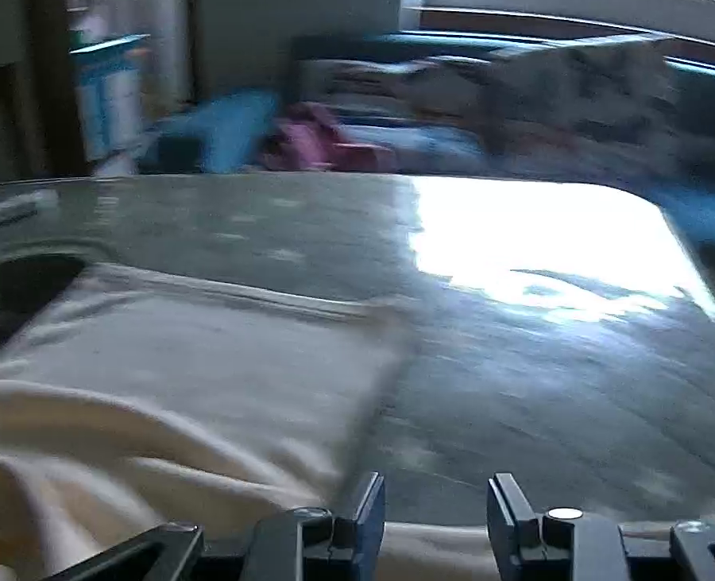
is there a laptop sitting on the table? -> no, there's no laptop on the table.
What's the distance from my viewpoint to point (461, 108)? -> 182cm
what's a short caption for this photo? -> beige cloth on a shiny dark table
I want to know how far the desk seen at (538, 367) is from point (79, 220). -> 52cm
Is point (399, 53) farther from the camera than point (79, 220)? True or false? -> true
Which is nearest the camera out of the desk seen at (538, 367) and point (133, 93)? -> the desk seen at (538, 367)
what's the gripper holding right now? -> nothing, its jaws are open and empty
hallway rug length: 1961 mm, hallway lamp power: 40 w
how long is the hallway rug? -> the hallway rug is 1961 mm long.
